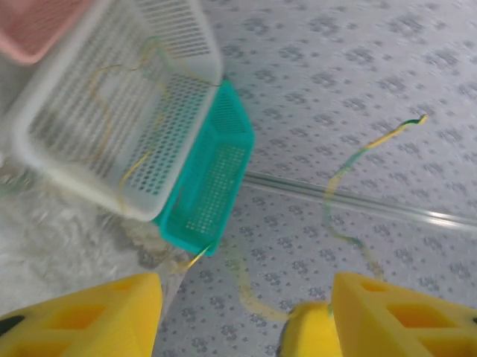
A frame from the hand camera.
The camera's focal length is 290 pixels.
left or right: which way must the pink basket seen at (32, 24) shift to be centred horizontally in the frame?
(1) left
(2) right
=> 2
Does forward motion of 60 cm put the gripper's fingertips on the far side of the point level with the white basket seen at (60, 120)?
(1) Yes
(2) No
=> 1
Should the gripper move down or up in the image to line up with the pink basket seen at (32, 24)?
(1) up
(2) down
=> 1
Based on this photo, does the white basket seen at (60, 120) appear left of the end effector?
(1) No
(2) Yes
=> 2
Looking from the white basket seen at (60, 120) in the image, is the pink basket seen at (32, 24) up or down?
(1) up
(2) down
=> 1
